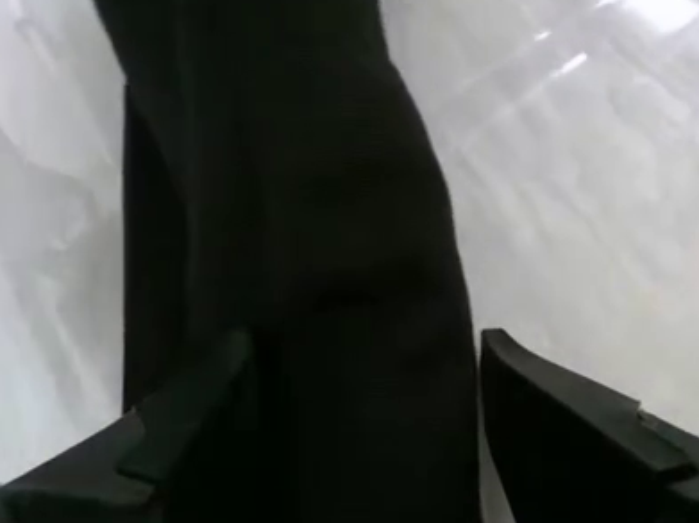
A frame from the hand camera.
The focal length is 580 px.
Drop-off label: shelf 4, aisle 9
Prompt: Distance of the point at (111, 43) relative to the point at (574, 377), in centimeters? Round it.
Response: 15

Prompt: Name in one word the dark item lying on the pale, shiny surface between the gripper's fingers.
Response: Cloth

Prompt: distance from camera to the spot at (331, 357), in centimeters? Round it.
Response: 12

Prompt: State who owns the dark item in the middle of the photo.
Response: Can't tell from the photo.

Prompt: How far is the point at (538, 206) located from the spot at (331, 357), in centimeters? Round it.
Response: 6

Prompt: How far does the black towel at (313, 215) sit from the point at (38, 263), in centimeters? Round it.
Response: 7

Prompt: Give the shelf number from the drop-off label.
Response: Shelf 4

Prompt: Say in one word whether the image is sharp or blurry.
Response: Blurry

